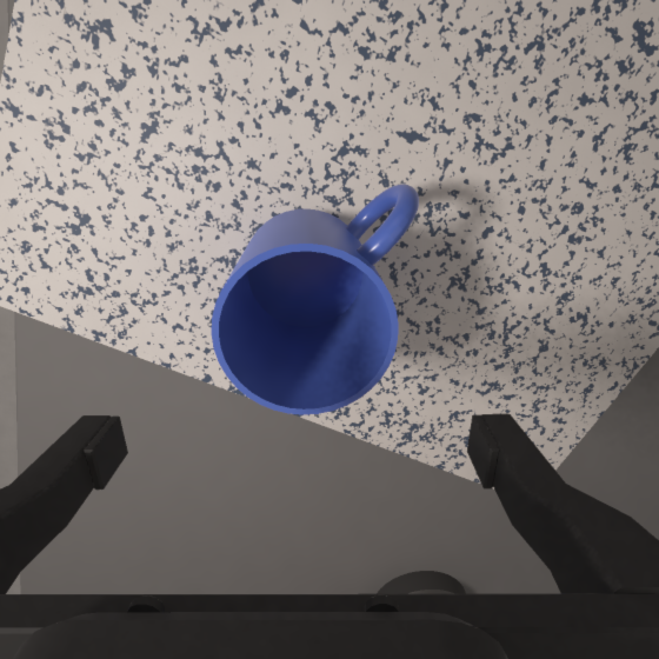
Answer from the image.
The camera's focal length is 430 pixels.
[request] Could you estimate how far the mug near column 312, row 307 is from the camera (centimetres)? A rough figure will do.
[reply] 28 centimetres
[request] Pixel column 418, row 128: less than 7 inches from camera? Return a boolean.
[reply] false
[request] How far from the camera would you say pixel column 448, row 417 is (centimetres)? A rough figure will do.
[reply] 32 centimetres
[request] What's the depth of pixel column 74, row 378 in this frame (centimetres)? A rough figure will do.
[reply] 29 centimetres
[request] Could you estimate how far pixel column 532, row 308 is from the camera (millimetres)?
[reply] 290 millimetres
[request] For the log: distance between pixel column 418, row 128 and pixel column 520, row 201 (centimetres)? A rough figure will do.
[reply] 8 centimetres
